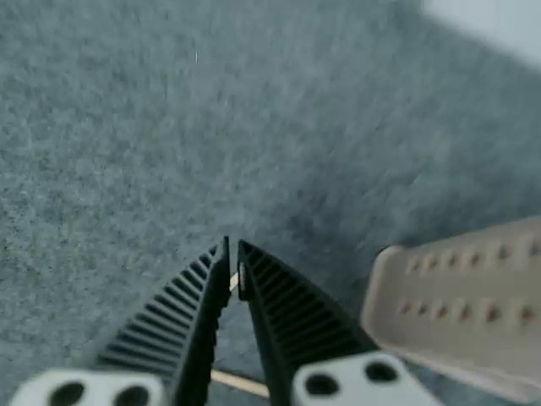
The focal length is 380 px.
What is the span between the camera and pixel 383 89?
31.8 centimetres

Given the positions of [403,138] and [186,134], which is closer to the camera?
[186,134]

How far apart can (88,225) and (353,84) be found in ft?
0.74

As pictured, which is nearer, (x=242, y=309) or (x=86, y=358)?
(x=86, y=358)

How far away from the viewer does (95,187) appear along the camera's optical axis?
24.5 centimetres

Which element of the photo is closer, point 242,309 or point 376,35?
point 242,309

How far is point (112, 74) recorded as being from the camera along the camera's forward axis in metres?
0.27

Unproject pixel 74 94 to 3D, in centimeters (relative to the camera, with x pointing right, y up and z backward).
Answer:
(-13.1, 7.4, -25.9)

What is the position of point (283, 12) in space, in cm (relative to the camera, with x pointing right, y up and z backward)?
(1.2, 16.0, -32.0)

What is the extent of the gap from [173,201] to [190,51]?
0.12 m

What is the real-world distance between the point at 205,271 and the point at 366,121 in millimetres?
234

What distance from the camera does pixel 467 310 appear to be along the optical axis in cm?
17.3

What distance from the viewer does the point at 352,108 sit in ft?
1.00

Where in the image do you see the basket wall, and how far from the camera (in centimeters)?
[461, 305], 17.7 centimeters

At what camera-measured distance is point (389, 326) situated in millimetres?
233

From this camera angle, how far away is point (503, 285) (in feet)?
0.52

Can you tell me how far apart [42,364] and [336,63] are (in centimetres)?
29.4

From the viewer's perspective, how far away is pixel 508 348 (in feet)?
0.47
